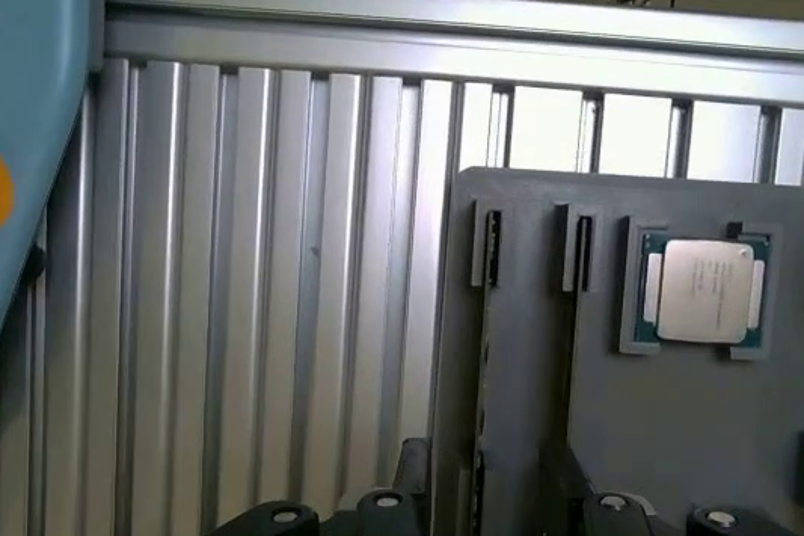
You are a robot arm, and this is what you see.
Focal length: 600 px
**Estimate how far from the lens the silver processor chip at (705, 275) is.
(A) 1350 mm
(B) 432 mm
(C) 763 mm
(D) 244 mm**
(D) 244 mm

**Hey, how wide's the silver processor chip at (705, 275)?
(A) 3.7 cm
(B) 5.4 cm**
(A) 3.7 cm

